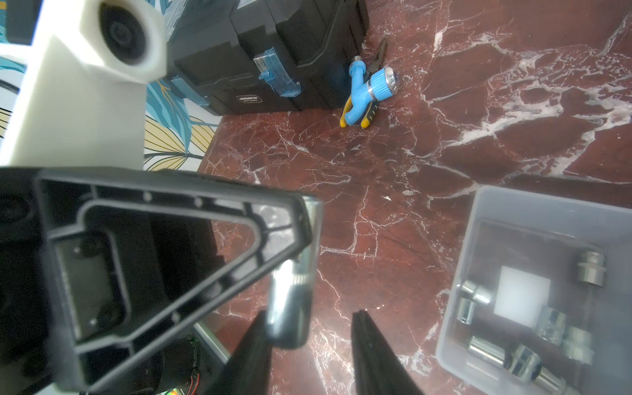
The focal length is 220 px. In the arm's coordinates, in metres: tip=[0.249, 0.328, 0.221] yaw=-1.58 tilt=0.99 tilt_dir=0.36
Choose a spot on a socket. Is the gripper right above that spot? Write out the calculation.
Socket: at (294, 291)
Going straight down, the gripper lands at: (311, 321)
Offset right in the picture ≈ 0.008 m (as if seen from straight overhead; perspective puts the point's pixel left of the landing spot)
Offset up in the picture ≈ 0.010 m
Picture right, in the arm's axes = (cos(yaw), sin(yaw)) = (cos(-1.58), sin(-1.58)) = (-0.009, -1.000)
Picture up, in the arm's axes = (-sin(yaw), cos(yaw)) = (1.000, -0.009)
Move = offset right × picture right + offset up × picture up = 0.008 × (-0.009, -1.000) + 0.010 × (1.000, -0.009) = (0.010, -0.008) m
Goal = tip + move = (0.249, 0.328) + (0.010, -0.008) = (0.259, 0.320) m
Distance to move = √(0.010² + (-0.008)²) = 0.013 m
Lined up (within 0.02 m)? 0.013 < 0.02, so yes
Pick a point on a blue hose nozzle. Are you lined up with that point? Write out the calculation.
Blue hose nozzle: at (367, 90)
Going straight down, the gripper lands at: (311, 321)
Offset right in the picture ≈ 0.008 m
Offset up in the picture ≈ 0.274 m
Picture right, in the arm's axes = (cos(yaw), sin(yaw)) = (cos(-1.58), sin(-1.58)) = (-0.009, -1.000)
Picture up, in the arm's axes = (-sin(yaw), cos(yaw)) = (1.000, -0.009)
Move = offset right × picture right + offset up × picture up = 0.008 × (-0.009, -1.000) + 0.274 × (1.000, -0.009) = (0.274, -0.010) m
Goal = tip + move = (0.249, 0.328) + (0.274, -0.010) = (0.523, 0.318) m
Distance to move = √(0.274² + (-0.010)²) = 0.274 m
Lined up (within 0.02 m)? 0.274 ≥ 0.02, so no
